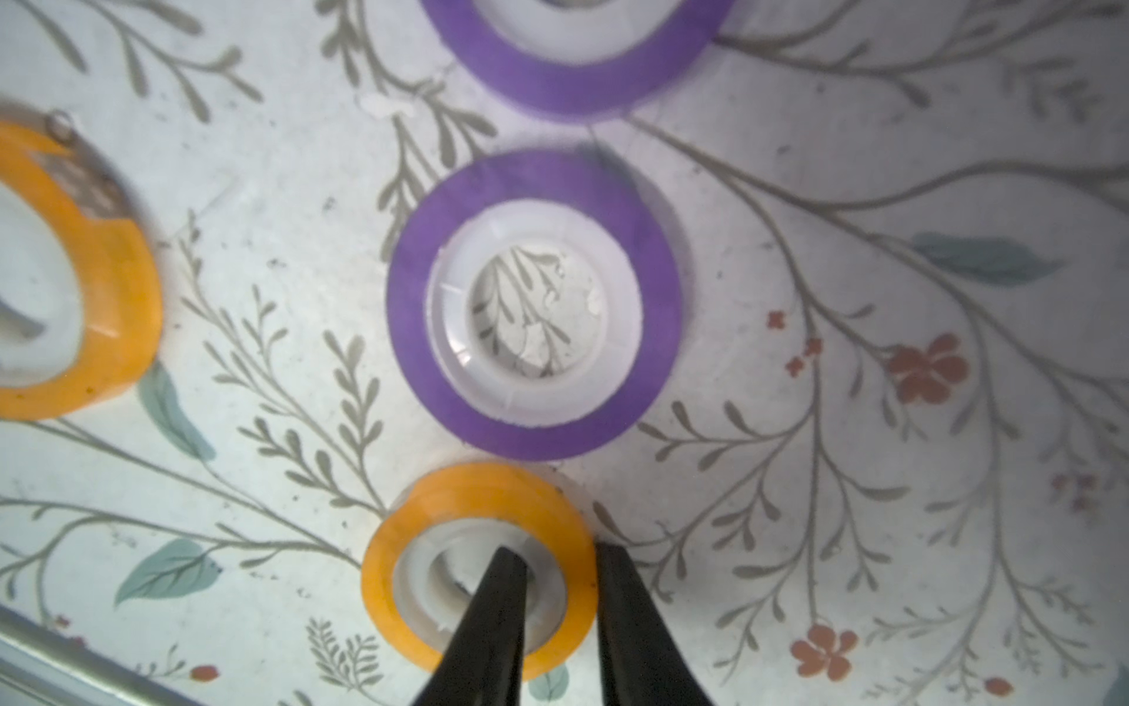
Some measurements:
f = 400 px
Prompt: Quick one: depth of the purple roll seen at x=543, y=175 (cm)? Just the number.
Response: 6.9

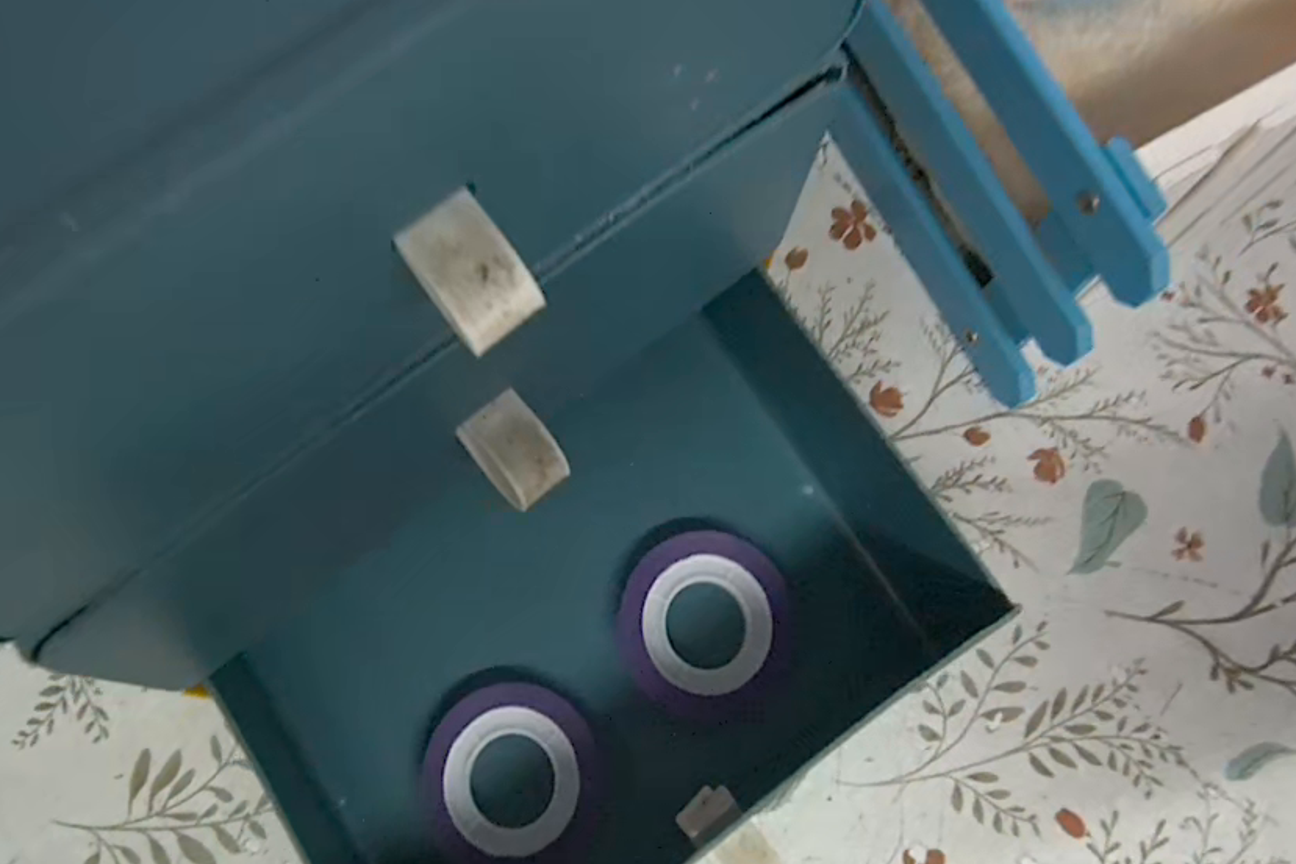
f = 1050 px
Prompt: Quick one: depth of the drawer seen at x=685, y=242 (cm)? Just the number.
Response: 22.9

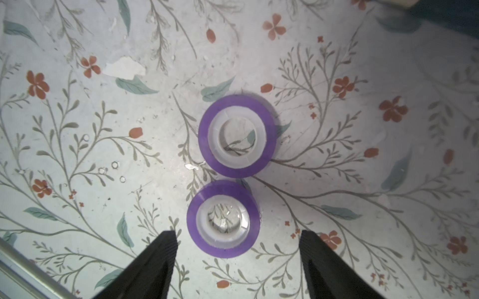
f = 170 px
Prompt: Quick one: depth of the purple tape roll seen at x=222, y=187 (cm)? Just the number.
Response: 12.3

